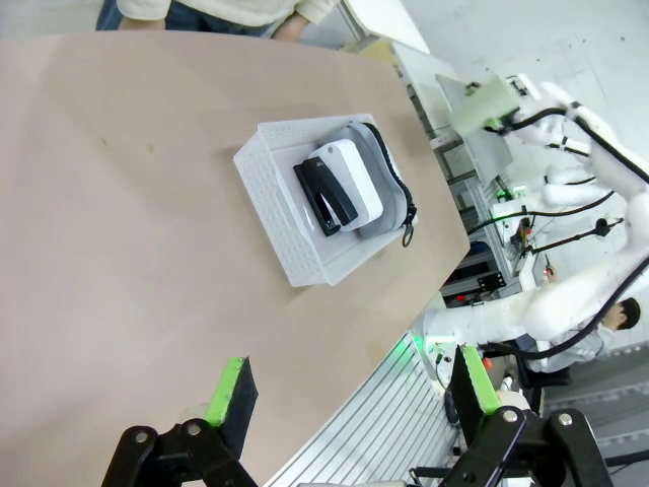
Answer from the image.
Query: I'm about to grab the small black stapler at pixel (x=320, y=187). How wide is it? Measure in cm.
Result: approximately 5.3 centimeters
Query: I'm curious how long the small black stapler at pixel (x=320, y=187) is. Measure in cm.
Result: approximately 10.9 centimeters
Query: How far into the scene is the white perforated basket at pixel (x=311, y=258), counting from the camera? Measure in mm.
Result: approximately 438 millimeters
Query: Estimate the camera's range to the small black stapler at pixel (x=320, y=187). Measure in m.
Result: approximately 0.536 meters
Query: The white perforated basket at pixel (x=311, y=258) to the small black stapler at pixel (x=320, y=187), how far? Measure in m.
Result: approximately 0.142 meters
